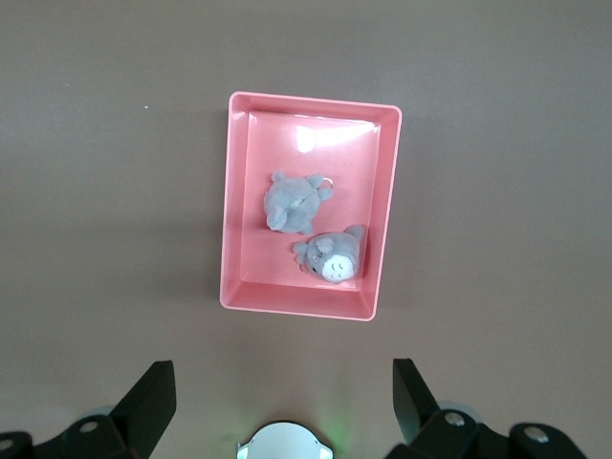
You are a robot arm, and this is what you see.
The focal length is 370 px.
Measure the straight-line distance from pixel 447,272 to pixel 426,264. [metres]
Close to 0.041m.

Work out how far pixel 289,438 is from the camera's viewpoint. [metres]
It's 0.694m away.

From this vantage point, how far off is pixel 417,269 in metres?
It's about 0.655m away.

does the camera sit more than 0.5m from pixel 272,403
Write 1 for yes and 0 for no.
1

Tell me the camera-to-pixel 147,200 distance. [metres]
About 0.639m from the camera.

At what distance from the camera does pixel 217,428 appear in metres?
I'd estimate 0.726m.

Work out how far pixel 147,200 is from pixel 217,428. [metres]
Around 0.464m, point to point.

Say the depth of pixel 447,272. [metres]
Its depth is about 0.655m.

